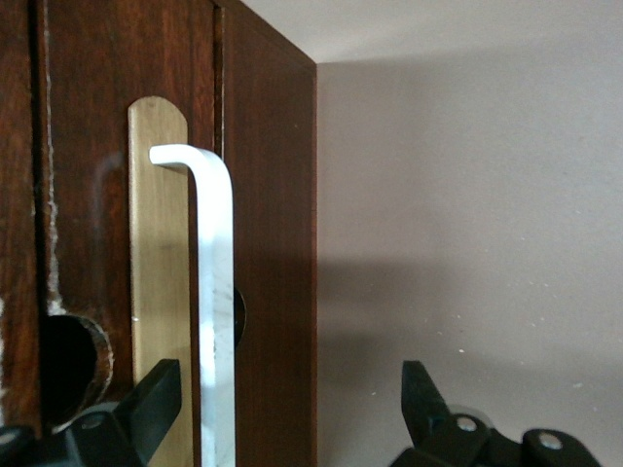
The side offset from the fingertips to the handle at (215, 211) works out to 1.0in to the left.
